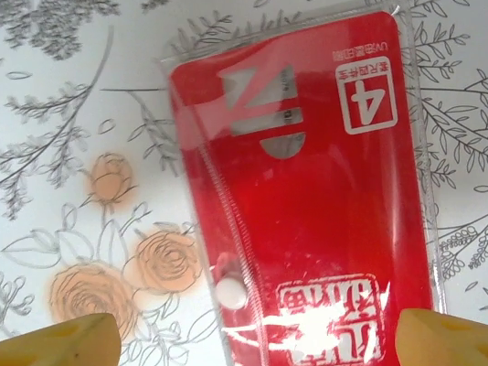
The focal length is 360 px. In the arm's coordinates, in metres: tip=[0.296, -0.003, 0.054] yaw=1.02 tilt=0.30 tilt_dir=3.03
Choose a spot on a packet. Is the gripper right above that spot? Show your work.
Packet: at (315, 183)
Going straight down, the gripper lands at: (270, 273)
Offset right in the image ≈ 0.016 m
Offset up in the image ≈ 0.033 m
Image right, in the arm's axes = (cos(yaw), sin(yaw)) = (cos(1.02), sin(1.02)) = (0.523, 0.852)
Image up, in the arm's axes = (-sin(yaw), cos(yaw)) = (-0.852, 0.523)
Move = offset right × image right + offset up × image up = 0.016 × (0.523, 0.852) + 0.033 × (-0.852, 0.523) = (-0.020, 0.031) m
New position = tip + move = (0.296, -0.003) + (-0.020, 0.031) = (0.276, 0.028) m
Length of the move = √((-0.020)² + 0.031²) = 0.037 m
Lined up (within 0.02 m)? 0.037 ≥ 0.02, so no
